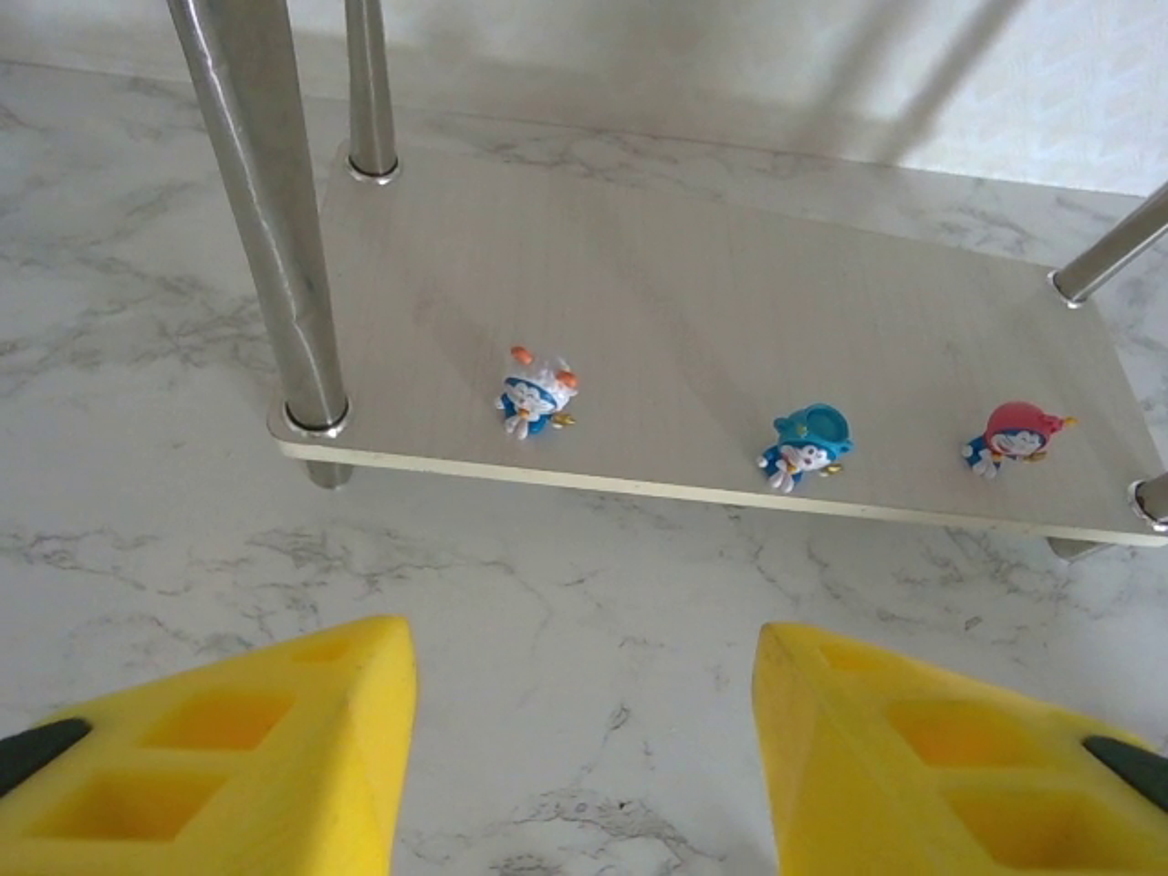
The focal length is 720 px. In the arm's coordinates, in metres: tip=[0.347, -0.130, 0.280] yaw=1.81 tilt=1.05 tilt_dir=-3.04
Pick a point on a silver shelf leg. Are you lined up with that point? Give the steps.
Silver shelf leg: at (238, 44)
Going straight down, the gripper lands at: (450, 785)
Error right in the image ≈ -0.082 m
Error up in the image ≈ 0.138 m
Image right, in the arm's axes = (cos(yaw), sin(yaw)) = (cos(1.81), sin(1.81)) = (-0.237, 0.972)
Image up, in the arm's axes = (-sin(yaw), cos(yaw)) = (-0.972, -0.237)
Move = error right × image right + error up × image up = -0.082 × (-0.237, 0.972) + 0.138 × (-0.972, -0.237) = (-0.115, -0.112) m
Target = tip + move = (0.347, -0.130) + (-0.115, -0.112) = (0.232, -0.242) m
Length of the move = √((-0.115)² + (-0.112)²) = 0.161 m
Lined up (within 0.02 m)? 0.161 ≥ 0.02, so no
